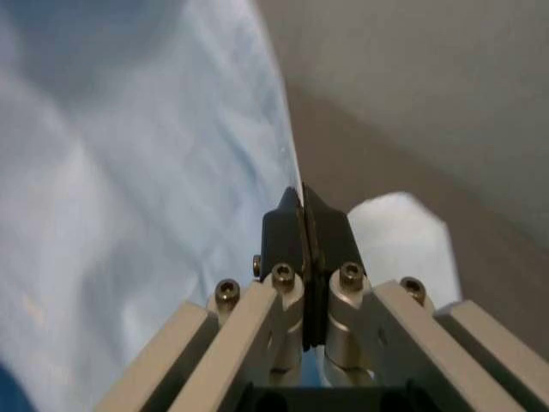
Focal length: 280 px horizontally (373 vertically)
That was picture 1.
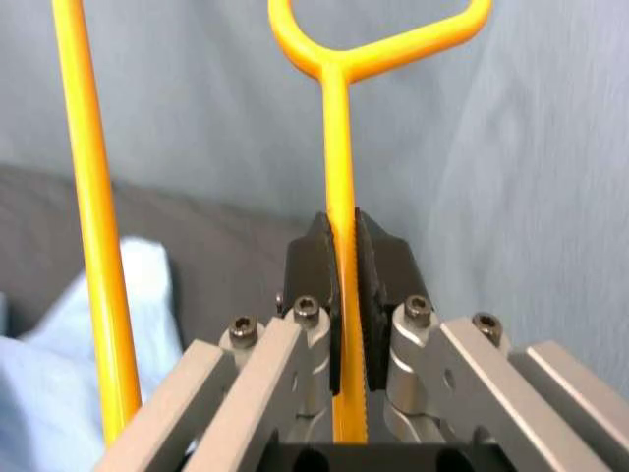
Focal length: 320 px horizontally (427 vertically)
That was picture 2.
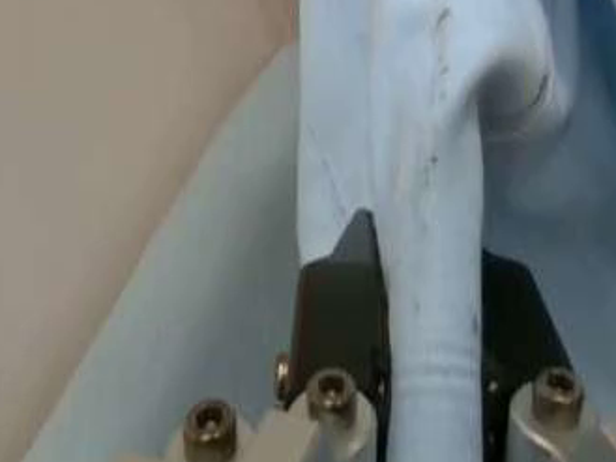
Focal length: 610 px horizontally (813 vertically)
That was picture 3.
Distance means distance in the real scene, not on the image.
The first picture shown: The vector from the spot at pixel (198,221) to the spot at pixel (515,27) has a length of 277 mm.
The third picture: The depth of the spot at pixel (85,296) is 605 mm.
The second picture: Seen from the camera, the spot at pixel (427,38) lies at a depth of 145 mm.
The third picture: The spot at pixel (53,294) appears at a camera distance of 574 mm.
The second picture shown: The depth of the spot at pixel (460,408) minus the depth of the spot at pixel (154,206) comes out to -359 mm.
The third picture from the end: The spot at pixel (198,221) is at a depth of 212 mm.
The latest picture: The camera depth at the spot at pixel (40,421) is 556 mm.
